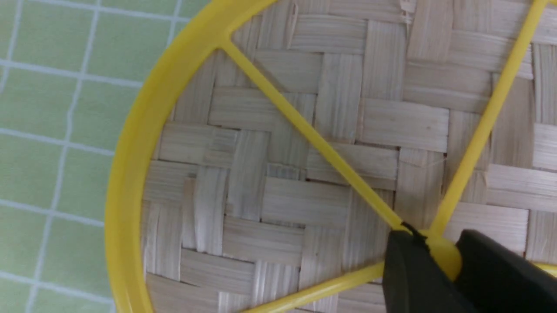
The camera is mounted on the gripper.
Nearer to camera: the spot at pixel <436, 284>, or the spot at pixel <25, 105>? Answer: The spot at pixel <436, 284>.
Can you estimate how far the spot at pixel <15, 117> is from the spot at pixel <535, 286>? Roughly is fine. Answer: 10 inches.
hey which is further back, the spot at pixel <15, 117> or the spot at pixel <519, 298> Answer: The spot at pixel <15, 117>.
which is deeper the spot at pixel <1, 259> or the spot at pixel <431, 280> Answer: The spot at pixel <1, 259>.
